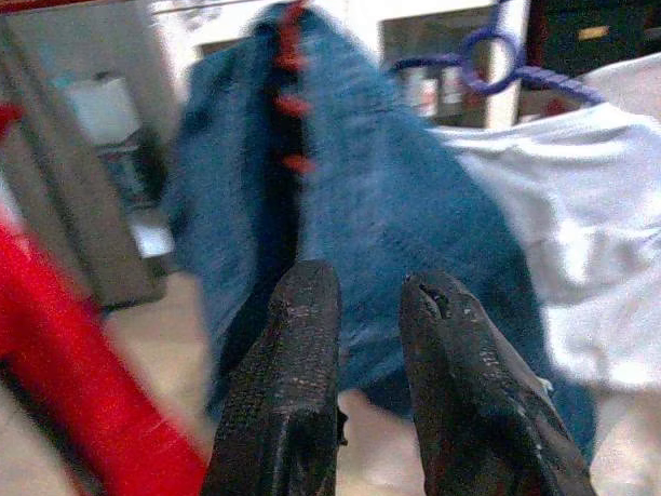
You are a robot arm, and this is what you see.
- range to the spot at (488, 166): 0.319 m.
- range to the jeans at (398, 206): 0.224 m.
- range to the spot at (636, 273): 0.296 m.
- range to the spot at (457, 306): 0.075 m.
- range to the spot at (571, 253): 0.315 m.
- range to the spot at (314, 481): 0.063 m.
